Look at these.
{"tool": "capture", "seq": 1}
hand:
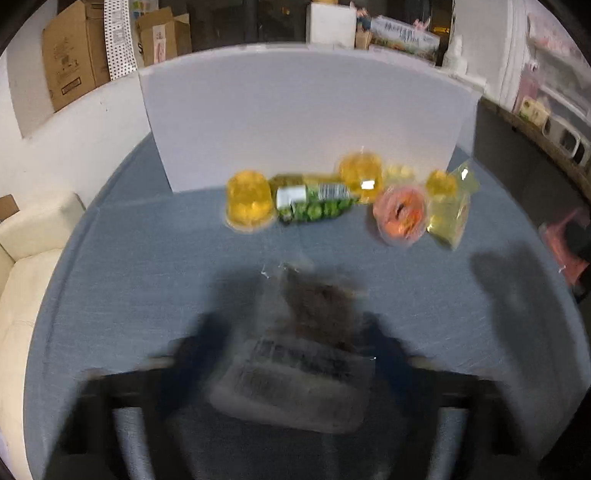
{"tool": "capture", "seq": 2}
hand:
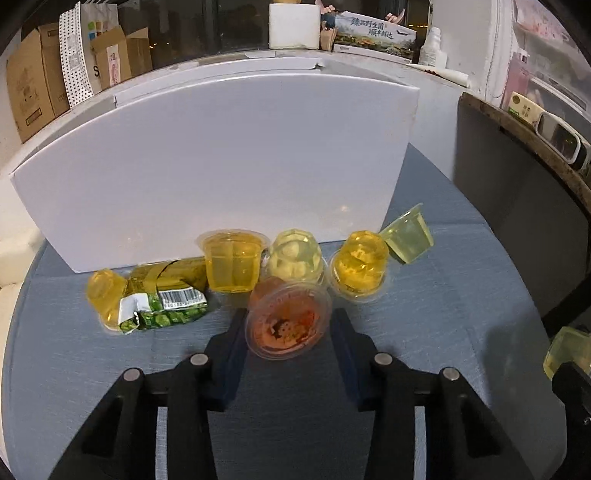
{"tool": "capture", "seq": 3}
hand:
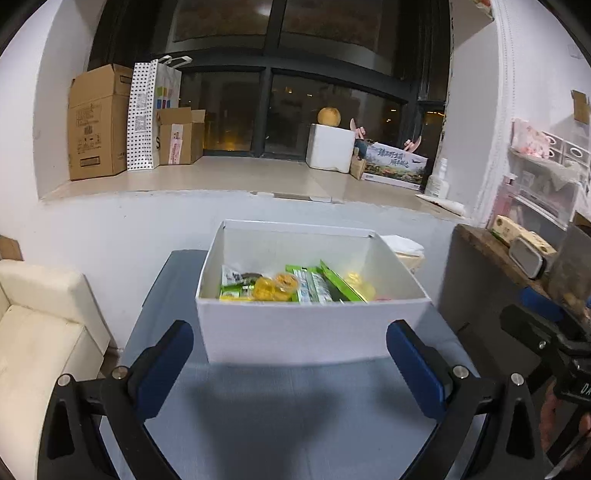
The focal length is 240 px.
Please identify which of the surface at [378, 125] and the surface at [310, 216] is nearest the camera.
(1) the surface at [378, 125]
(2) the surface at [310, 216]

2

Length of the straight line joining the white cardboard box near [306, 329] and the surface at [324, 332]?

0.023 meters

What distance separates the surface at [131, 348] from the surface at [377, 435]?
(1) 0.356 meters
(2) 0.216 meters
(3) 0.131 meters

1

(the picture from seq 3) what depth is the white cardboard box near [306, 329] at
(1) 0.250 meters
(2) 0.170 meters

1

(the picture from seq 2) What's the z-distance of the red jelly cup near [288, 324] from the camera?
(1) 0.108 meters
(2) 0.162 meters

1

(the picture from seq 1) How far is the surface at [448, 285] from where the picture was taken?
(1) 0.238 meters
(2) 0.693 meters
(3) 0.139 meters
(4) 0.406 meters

3

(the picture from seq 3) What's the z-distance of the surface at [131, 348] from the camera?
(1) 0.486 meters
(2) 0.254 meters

2

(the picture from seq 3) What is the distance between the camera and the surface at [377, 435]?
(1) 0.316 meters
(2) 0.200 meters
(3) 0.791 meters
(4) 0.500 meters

2

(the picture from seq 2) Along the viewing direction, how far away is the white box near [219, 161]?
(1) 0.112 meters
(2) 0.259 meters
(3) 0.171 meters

1

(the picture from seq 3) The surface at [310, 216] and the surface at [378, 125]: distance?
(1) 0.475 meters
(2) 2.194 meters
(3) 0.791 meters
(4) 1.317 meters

3

